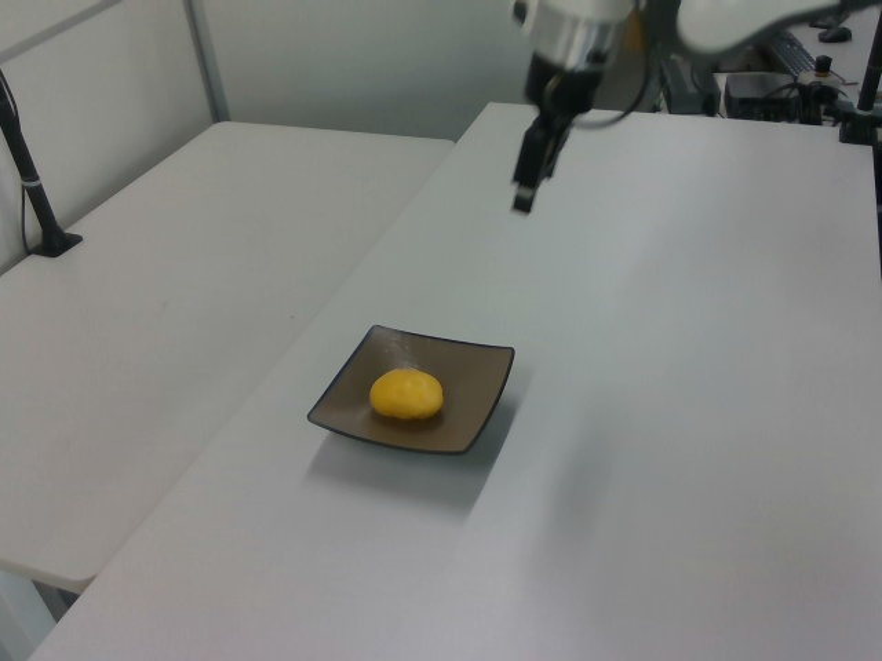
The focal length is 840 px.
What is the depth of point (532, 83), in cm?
85.1
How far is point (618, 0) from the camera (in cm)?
77.7
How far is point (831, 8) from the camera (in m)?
0.698
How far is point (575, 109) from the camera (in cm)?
84.9
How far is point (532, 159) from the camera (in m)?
0.852
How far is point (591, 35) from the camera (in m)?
0.790
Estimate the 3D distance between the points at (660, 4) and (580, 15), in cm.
9.9
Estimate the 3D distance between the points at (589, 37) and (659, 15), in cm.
9.5
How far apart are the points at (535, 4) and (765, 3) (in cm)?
22.7
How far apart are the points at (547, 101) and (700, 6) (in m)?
0.197
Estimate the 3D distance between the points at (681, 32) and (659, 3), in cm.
3.1
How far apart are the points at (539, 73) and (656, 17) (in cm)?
15.4
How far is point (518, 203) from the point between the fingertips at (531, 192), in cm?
5.6
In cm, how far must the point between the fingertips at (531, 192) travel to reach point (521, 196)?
6.1
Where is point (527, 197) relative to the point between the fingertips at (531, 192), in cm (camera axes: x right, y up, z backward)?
-1.1, -1.6, 5.8
